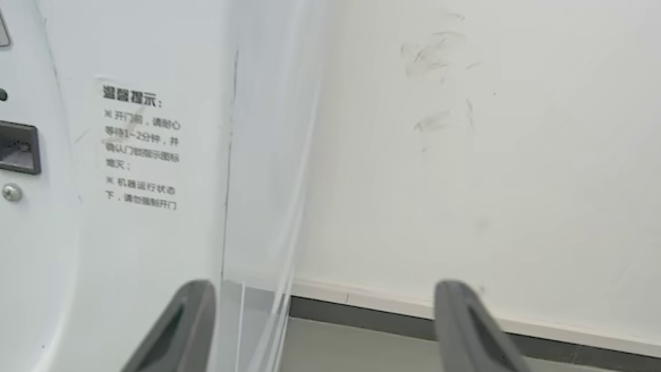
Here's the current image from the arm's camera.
pixel (473, 340) depth (mm)	91
spatial distance pixel (473, 340) to pixel (157, 251) (mm)	179
pixel (595, 11) camera depth (mm)	773
pixel (157, 251) z distance from camera (mm)	240
pixel (305, 315) camera distance (mm)	971
deeper object, pixel (99, 213) vs pixel (247, 199)	pixel (247, 199)
pixel (621, 296) observed depth (mm)	899
